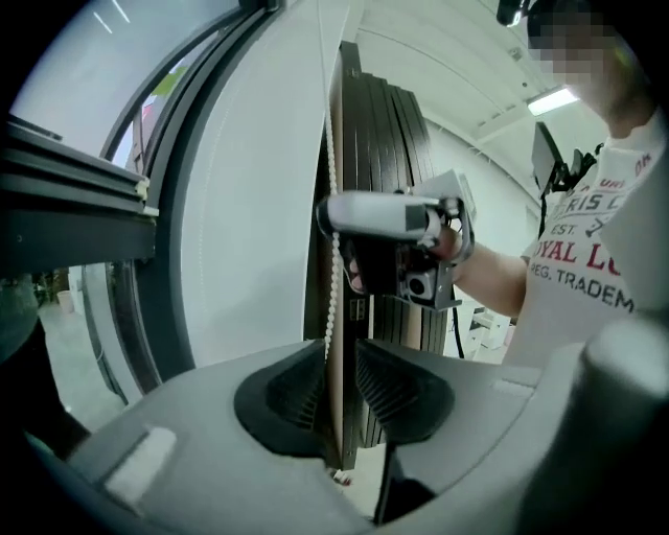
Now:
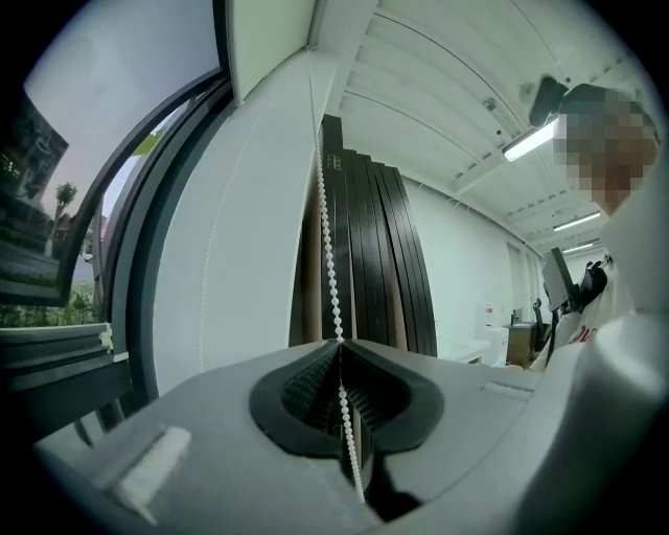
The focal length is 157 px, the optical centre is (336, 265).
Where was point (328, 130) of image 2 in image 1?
[346, 53]
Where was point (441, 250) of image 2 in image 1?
hidden
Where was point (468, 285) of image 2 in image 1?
[482, 237]
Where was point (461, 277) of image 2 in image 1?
[476, 227]
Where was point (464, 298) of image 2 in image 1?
hidden
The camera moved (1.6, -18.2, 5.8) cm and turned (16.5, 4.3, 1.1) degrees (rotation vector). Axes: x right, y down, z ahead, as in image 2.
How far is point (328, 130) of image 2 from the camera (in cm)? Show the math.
Same point in image 1: (346, 53)
Lens distortion: too large to triangulate
Estimated depth ≈ 39.2 cm
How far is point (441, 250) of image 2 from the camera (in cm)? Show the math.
Same point in image 1: hidden, so can't triangulate
Estimated depth ≈ 175.1 cm
